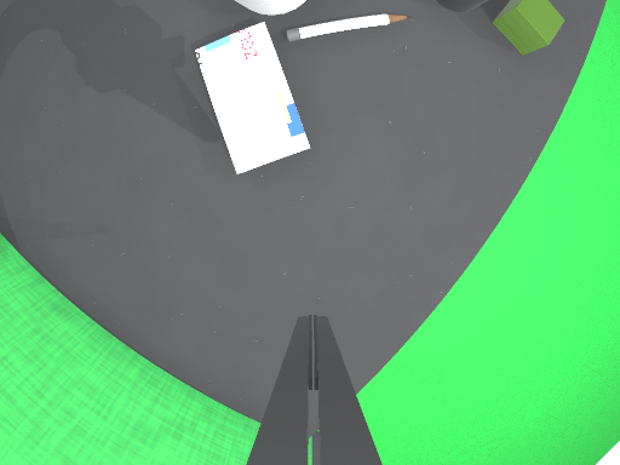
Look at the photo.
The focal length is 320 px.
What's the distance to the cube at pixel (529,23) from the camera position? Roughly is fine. 0.18 m, roughly.
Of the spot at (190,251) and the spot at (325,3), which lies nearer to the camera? Looks like the spot at (325,3).
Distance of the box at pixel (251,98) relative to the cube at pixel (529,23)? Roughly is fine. 0.25 m or so.
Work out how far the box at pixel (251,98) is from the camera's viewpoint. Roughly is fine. Roughly 0.23 m from the viewpoint.
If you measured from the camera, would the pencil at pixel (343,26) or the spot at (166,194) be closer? The pencil at pixel (343,26) is nearer.
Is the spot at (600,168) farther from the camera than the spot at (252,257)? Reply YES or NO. YES
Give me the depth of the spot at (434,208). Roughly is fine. 0.27 m, roughly.
